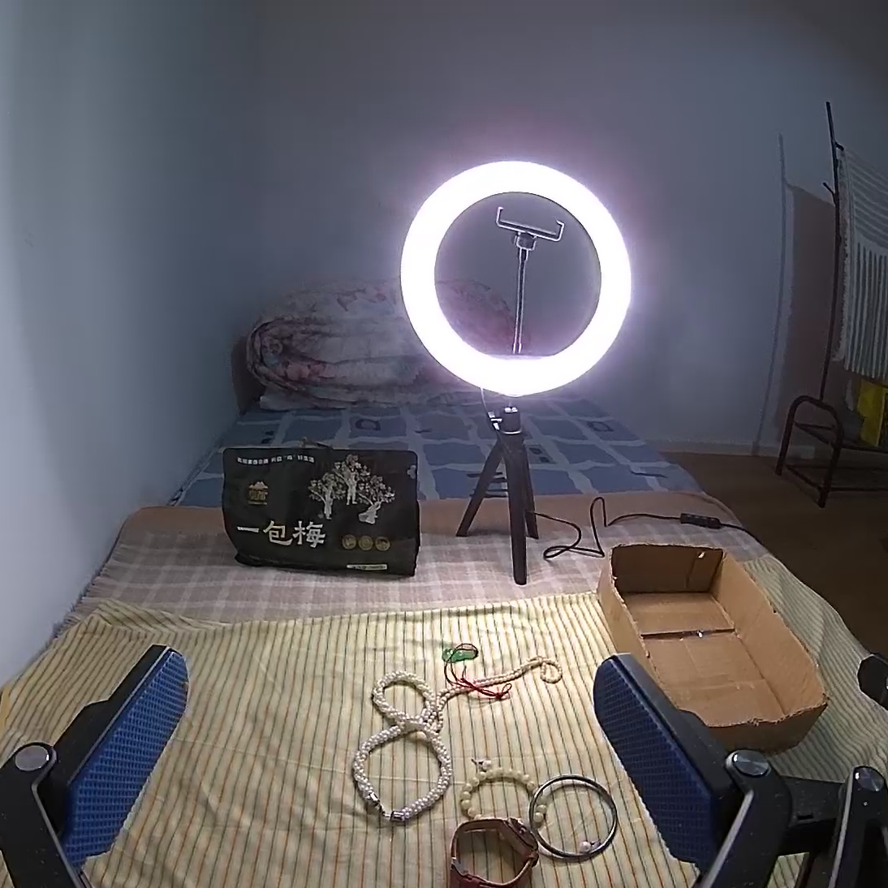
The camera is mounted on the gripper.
Starting from the middle of the photo, should the arm slide right or left to touch the black printed bag at pixel (295, 507)? Left.
Would the part of the cardboard box at pixel (706, 631) be in the half of this photo touching the neighbouring image if the neighbour went on the left? No.
To hide the part of the striped yellow cloth at pixel (251, 881), which half of the photo should you cover, the left or right? Left.
